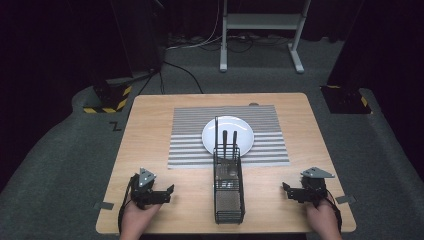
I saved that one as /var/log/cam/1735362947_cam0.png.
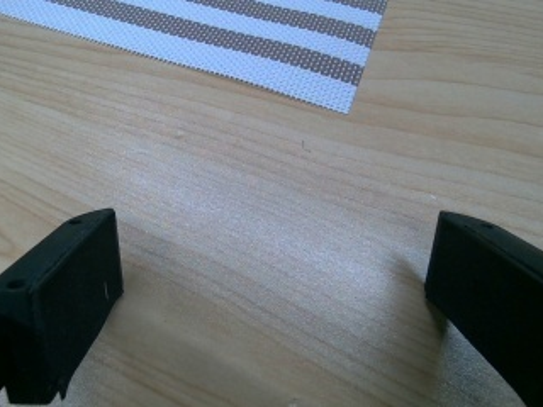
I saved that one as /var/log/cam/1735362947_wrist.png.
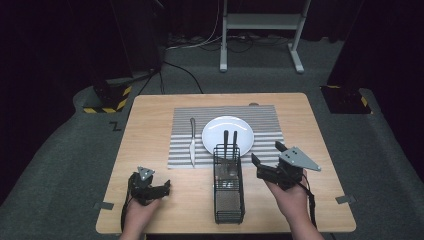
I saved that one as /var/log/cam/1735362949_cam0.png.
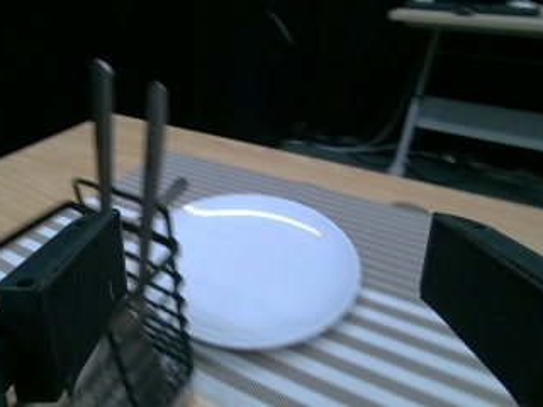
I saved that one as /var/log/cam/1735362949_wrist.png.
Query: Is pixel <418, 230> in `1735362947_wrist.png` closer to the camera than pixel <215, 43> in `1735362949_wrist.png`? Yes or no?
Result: yes
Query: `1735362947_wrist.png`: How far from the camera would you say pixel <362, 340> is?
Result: 9.7 centimetres
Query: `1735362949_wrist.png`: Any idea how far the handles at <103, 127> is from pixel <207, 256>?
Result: 21.0 centimetres
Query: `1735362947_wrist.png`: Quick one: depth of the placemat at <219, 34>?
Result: 14.9 centimetres
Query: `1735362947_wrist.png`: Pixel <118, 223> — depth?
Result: 10.7 centimetres
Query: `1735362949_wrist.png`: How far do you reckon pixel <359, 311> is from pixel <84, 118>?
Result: 136.8 centimetres
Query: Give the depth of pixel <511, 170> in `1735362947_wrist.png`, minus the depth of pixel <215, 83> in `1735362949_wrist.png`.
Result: -139.8 centimetres
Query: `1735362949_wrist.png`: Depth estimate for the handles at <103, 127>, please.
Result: 16.3 centimetres
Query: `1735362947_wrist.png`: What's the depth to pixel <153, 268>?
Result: 10.1 centimetres
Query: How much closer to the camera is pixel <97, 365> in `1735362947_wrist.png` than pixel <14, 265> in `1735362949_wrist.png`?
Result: 24.5 centimetres
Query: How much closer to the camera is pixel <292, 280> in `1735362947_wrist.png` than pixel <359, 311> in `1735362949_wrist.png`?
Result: 21.3 centimetres
